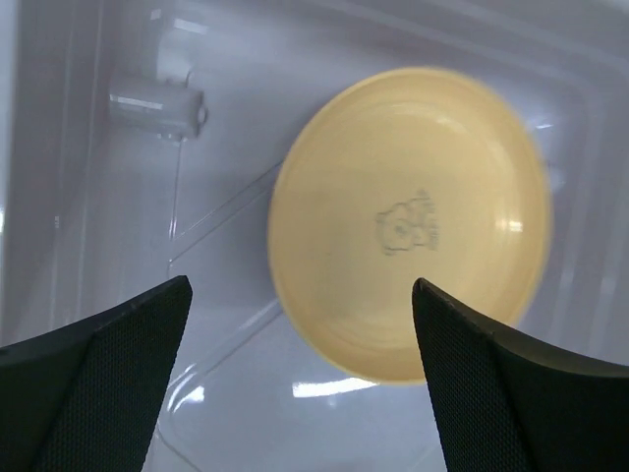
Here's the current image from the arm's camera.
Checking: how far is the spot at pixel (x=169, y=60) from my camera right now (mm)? The spot at pixel (x=169, y=60) sits about 233 mm away.
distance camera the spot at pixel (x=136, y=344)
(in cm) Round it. Roughly 10 cm.
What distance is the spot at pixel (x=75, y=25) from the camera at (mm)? Roughly 167 mm.
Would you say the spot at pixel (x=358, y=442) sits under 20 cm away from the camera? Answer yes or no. no
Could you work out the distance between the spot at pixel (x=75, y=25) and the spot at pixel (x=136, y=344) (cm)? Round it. Close to 15 cm.
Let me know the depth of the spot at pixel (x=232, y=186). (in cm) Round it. It's roughly 26 cm from the lens.
